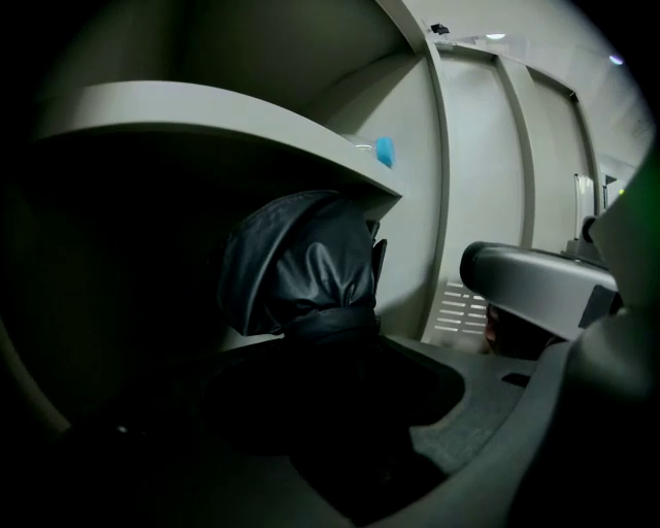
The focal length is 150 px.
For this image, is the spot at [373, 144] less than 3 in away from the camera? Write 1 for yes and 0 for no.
0
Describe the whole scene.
A dark, shiny folded item with a strap around it stands in front of a light-coloured curved shelf. A clear item with a blue cap lies on the shelf, and pale panels and a silver and black device are to the right. The left side and the bottom of the view are very dark.
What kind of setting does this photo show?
It shows an indoor space with pale shelving and wall panels.
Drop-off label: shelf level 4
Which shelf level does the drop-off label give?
The label gives shelf level 4.
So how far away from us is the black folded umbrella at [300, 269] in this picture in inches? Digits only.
3.7
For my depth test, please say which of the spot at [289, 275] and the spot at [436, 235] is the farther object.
spot at [436, 235]
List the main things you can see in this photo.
Black folded item, shelf, bottle with blue cap, pale panels
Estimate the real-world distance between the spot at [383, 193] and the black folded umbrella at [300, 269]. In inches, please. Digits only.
6.1
